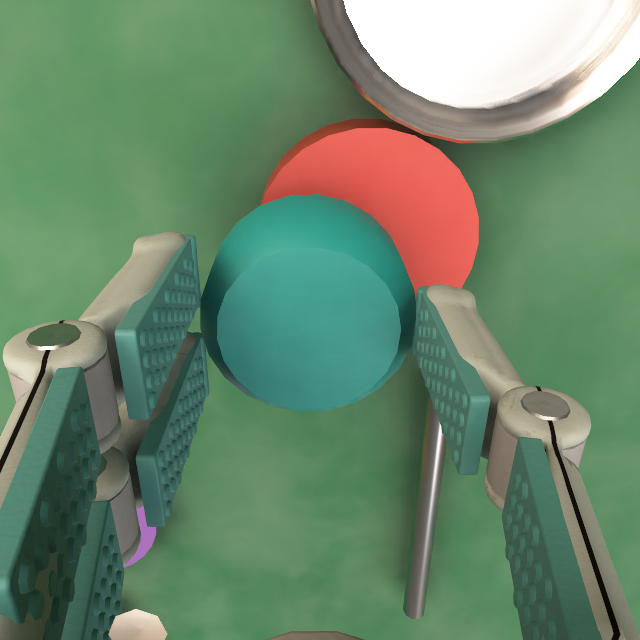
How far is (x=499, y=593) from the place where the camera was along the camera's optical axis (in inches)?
11.27

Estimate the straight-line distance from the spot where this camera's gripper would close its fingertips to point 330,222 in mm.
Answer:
30

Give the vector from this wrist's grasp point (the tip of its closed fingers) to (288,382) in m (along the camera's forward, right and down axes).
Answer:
(0.014, -0.005, 0.008)

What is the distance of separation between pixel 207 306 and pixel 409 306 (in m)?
0.05

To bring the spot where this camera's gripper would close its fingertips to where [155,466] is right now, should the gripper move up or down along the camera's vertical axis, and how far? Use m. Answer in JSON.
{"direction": "down", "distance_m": 0.019}

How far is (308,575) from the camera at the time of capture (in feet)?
0.91

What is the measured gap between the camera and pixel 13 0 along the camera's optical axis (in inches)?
6.60

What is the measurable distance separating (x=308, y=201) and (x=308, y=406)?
0.05 meters

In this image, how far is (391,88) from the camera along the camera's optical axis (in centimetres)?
16.4

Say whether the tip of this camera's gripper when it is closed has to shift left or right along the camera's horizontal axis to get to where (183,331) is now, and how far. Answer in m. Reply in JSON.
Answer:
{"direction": "left", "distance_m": 0.027}

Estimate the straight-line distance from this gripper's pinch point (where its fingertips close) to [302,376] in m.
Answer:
0.01

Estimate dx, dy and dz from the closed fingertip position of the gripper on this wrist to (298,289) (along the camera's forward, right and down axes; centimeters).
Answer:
(0.3, -0.2, -1.4)

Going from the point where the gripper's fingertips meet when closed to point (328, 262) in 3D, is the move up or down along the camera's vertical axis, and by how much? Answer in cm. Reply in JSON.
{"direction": "up", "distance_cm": 2.0}

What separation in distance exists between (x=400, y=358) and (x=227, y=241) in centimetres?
5.2

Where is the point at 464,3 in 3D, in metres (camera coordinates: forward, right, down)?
(0.168, 0.041, -0.090)

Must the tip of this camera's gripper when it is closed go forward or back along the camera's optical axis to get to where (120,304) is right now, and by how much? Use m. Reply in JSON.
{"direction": "back", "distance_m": 0.030}

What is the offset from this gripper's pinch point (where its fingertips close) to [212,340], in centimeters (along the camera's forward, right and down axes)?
(1.1, -2.4, -0.2)

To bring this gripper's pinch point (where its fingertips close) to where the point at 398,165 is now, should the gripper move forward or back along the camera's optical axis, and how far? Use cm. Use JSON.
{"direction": "forward", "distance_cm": 4.1}

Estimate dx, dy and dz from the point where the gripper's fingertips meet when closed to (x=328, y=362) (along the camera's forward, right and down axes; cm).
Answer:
(1.2, 0.5, 0.3)

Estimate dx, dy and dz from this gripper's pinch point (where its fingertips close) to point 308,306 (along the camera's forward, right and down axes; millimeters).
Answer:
(5, 0, -11)
